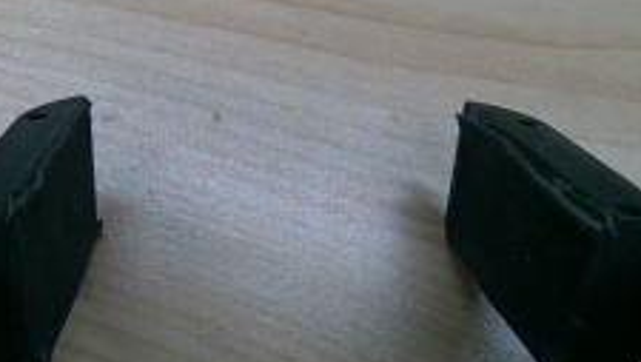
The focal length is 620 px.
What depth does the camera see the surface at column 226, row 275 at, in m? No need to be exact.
It's about 0.10 m away.
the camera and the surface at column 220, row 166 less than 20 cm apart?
yes
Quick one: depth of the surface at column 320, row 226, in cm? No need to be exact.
11 cm from the camera.
